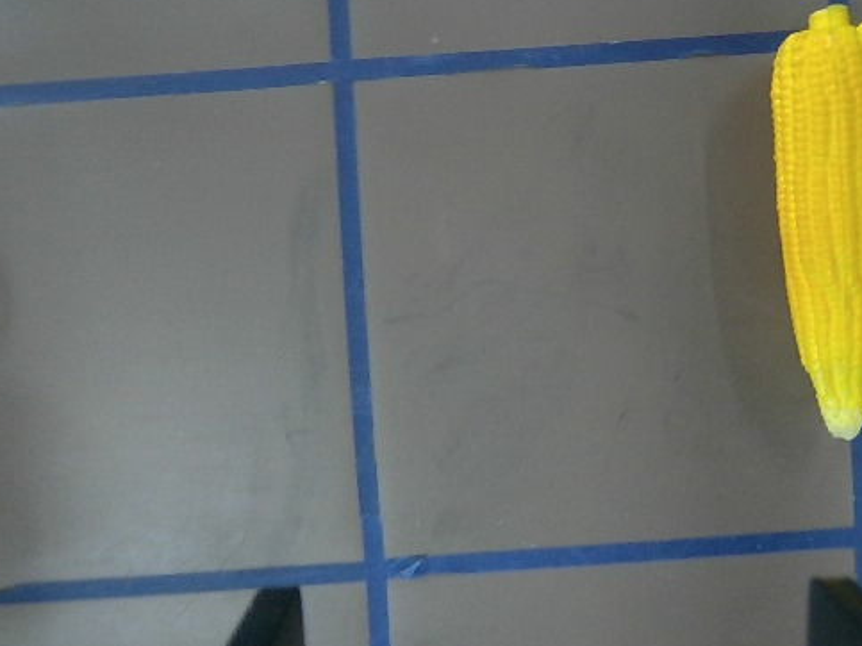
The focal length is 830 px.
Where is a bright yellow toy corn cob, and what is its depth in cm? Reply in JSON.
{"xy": [832, 86], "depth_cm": 34.5}
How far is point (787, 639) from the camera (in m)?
0.401
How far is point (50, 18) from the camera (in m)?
0.389
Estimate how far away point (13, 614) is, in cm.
40.0
